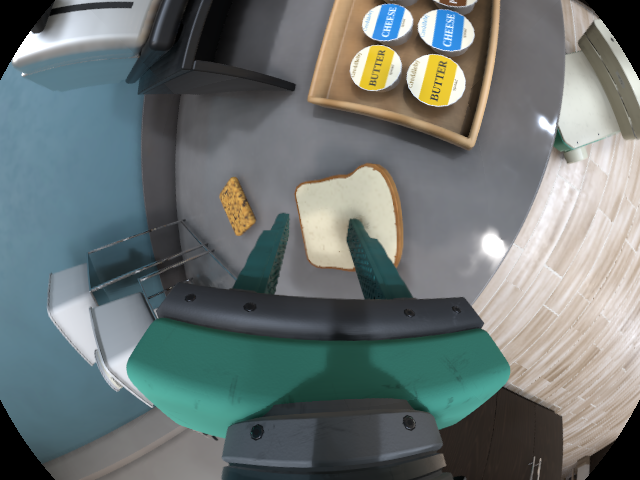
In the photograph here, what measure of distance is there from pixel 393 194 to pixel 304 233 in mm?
113

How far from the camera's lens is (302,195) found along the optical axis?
0.758ft

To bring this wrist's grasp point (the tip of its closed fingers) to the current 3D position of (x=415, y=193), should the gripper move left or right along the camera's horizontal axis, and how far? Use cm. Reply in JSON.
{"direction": "right", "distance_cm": 8.5}

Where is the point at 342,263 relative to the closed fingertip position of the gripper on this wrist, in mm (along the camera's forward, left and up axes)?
(19, -25, -37)

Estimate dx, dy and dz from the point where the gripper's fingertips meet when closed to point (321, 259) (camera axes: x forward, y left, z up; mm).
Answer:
(35, -3, -34)

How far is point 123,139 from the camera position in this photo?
32.4 centimetres

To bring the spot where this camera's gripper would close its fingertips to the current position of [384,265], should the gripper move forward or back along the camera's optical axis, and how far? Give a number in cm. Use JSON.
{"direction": "back", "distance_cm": 8.2}

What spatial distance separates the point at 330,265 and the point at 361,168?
0.110 m

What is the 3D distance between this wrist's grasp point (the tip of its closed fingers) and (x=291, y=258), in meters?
0.099

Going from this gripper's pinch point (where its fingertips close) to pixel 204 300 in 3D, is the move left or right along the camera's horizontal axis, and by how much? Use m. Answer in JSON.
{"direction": "left", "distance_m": 0.041}

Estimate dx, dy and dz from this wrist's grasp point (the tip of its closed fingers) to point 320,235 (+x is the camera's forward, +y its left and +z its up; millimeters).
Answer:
(25, -2, -7)

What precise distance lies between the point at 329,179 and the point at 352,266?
9.1 centimetres

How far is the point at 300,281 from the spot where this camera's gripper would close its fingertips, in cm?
11.5

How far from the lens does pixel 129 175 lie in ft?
1.250

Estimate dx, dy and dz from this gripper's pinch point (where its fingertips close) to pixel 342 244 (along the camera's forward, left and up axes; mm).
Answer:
(12, -24, -17)

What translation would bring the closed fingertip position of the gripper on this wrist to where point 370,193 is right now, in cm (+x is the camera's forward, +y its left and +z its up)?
(-2.3, -4.6, 2.9)

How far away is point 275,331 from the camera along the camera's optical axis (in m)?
0.062

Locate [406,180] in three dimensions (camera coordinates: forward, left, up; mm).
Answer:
(175, -76, 52)

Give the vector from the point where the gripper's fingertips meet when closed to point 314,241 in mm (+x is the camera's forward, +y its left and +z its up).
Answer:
(33, 5, -14)

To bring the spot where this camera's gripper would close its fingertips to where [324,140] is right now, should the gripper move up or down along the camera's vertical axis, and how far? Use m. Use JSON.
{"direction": "up", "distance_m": 0.092}
